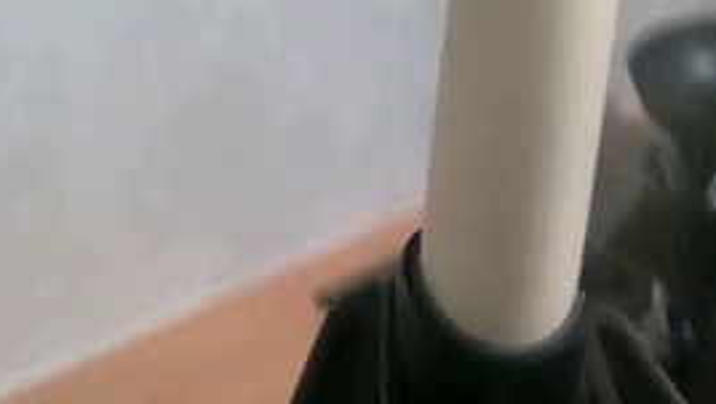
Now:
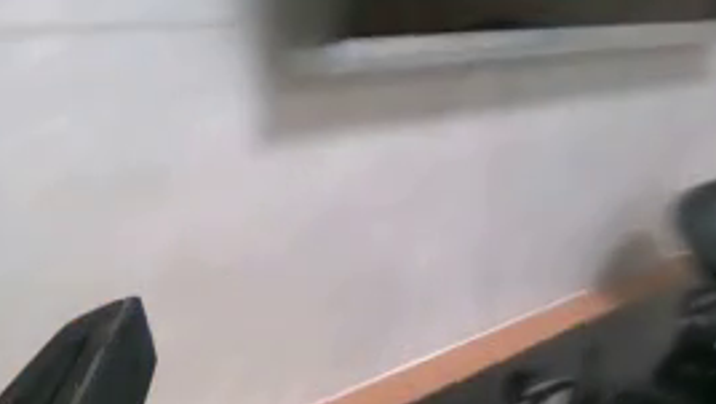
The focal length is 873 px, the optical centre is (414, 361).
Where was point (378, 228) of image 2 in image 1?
[289, 72]
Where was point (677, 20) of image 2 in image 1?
out of view
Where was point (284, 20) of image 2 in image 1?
out of view
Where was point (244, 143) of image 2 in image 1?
out of view
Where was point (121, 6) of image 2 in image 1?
out of view
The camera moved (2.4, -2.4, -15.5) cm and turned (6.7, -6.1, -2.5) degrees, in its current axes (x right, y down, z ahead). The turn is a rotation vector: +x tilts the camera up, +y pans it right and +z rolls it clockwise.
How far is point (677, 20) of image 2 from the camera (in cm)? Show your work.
Same point in image 1: out of view, so can't triangulate
Depth by eye ≈ 106.5 cm
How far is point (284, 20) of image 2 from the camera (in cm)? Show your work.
Same point in image 1: out of view, so can't triangulate
Depth by eye ≈ 81.6 cm
